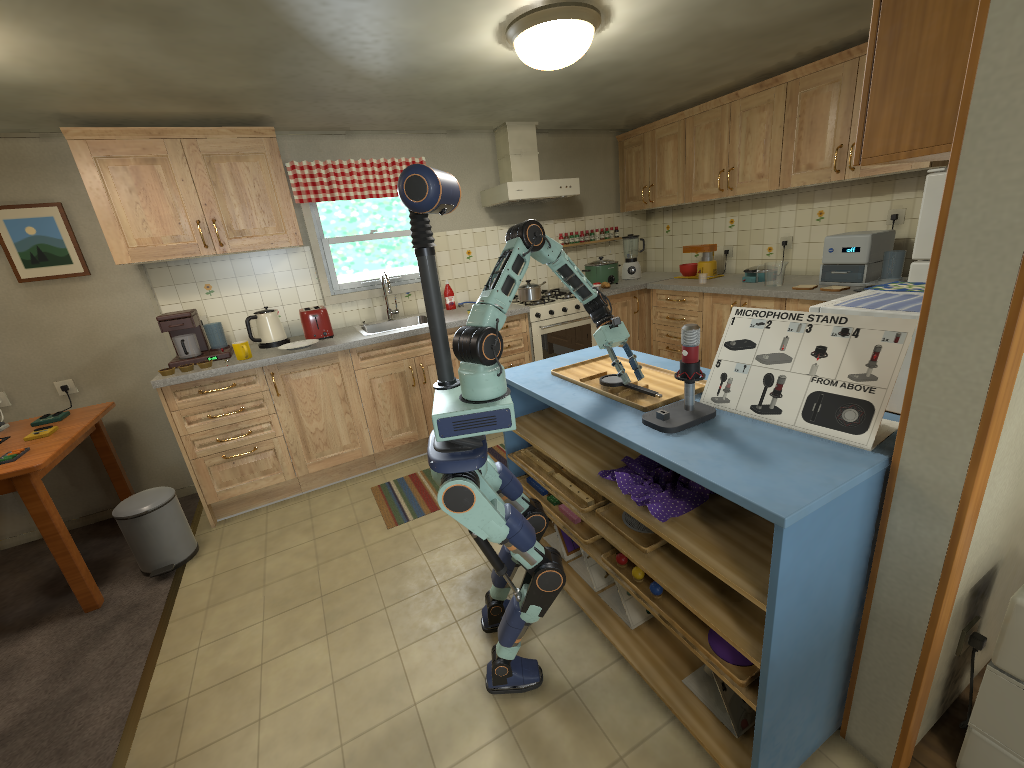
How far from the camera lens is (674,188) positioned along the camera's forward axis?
133.57 inches

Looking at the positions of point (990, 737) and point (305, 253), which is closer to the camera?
point (990, 737)

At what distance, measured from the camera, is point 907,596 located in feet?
3.155

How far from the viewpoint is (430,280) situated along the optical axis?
1.245 m

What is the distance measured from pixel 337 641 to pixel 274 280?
223.1 centimetres

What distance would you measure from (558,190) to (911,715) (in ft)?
10.164

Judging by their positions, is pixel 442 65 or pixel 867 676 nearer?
pixel 867 676

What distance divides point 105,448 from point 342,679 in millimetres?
2065

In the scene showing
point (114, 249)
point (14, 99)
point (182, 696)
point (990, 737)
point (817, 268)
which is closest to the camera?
point (990, 737)

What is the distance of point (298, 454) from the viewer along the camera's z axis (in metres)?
2.631

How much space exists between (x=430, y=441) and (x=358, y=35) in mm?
1541

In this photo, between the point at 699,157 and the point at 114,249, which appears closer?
the point at 114,249

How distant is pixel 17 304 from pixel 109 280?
1.379 feet

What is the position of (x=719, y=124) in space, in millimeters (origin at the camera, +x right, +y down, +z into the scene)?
(1408, -1761, 2954)

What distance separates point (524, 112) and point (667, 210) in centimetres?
166.2

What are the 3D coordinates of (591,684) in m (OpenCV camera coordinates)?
(0.257, 0.973, 1.409)

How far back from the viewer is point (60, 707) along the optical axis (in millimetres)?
1544

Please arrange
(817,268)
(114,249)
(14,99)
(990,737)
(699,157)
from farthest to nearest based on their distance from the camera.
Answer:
(699,157) > (817,268) > (114,249) > (14,99) > (990,737)

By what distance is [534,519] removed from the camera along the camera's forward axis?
59.55 inches

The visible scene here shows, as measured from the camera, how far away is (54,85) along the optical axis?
173.1 cm

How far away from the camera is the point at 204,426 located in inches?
93.31

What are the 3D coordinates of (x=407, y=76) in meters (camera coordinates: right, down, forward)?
(-0.495, -1.458, 2.063)

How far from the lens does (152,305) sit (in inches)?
102.39
